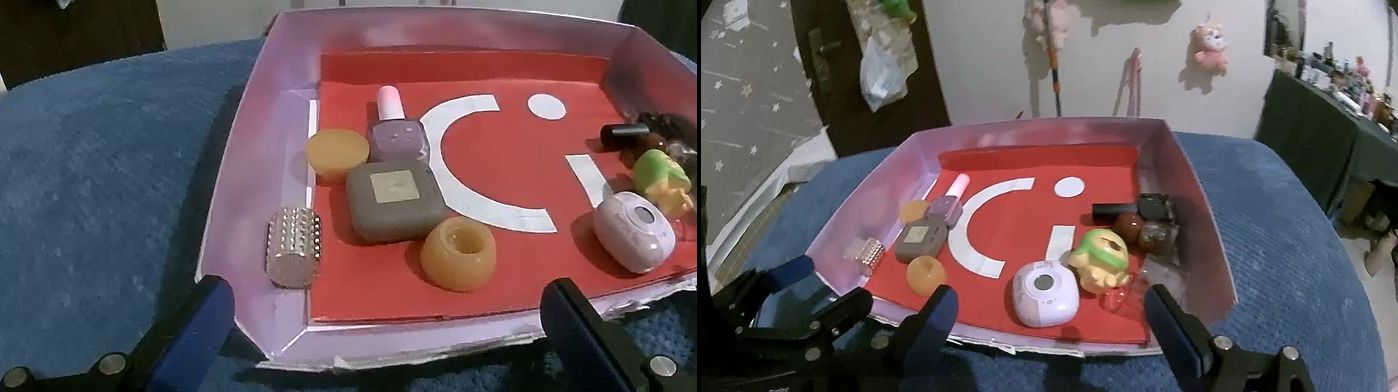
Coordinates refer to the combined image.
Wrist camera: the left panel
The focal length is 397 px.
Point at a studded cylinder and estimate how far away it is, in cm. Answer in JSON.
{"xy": [294, 246], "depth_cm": 16.4}
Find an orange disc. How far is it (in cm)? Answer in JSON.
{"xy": [336, 153], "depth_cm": 22.7}
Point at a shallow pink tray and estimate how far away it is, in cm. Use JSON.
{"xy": [254, 121], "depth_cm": 19.0}
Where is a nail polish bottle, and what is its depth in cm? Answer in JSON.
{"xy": [397, 133], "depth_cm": 23.8}
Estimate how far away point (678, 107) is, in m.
0.256
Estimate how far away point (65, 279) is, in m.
0.166
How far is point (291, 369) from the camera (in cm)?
13.6
